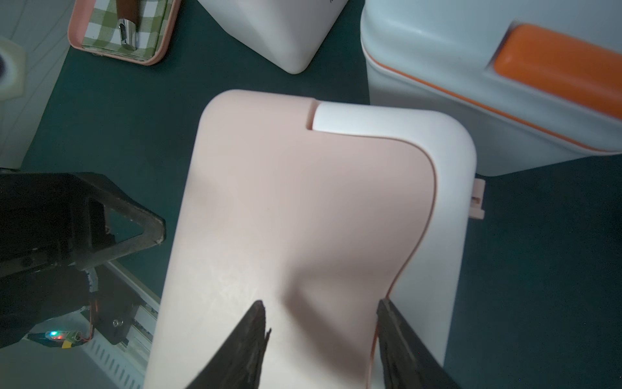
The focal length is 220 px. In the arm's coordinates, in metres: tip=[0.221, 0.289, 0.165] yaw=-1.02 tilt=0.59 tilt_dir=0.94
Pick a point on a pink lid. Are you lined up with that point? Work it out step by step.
Pink lid: pixel (286, 202)
Going straight down, the gripper lands at: (323, 303)
Gap right in the picture ≈ -0.021 m
Gap up in the picture ≈ 0.046 m
Picture right, in the arm's axes = (cos(yaw), sin(yaw)) = (cos(-1.02), sin(-1.02)) = (0.523, -0.852)
Picture up, in the arm's axes = (-sin(yaw), cos(yaw)) = (0.852, 0.523)
Move = gap right · picture right + gap up · picture up = -0.021 · (0.523, -0.852) + 0.046 · (0.852, 0.523) = (0.028, 0.042) m
Goal = tip + move = (0.221, 0.289) + (0.028, 0.042) = (0.249, 0.331) m
Distance to move = √(0.028² + 0.042²) = 0.050 m
Lined up (within 0.02 m)? 0.050 ≥ 0.02, so no
